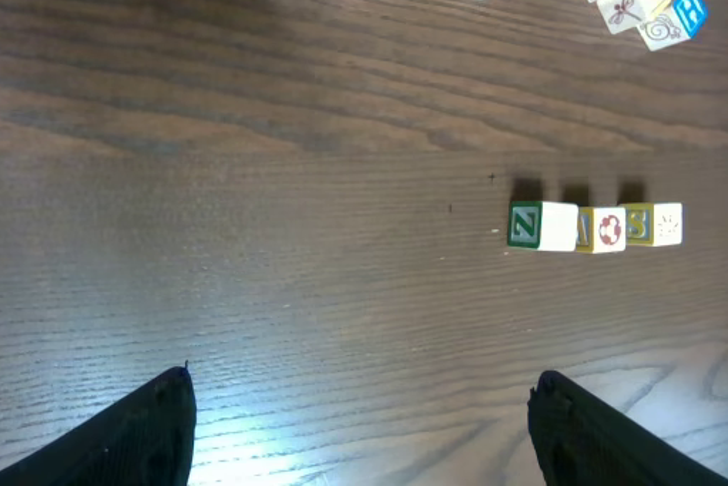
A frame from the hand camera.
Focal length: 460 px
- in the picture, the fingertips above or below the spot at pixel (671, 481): above
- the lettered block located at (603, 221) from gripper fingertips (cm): 26.5
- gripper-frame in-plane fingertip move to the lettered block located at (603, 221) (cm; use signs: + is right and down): [15.8, 5.6]
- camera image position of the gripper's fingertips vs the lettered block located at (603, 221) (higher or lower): lower
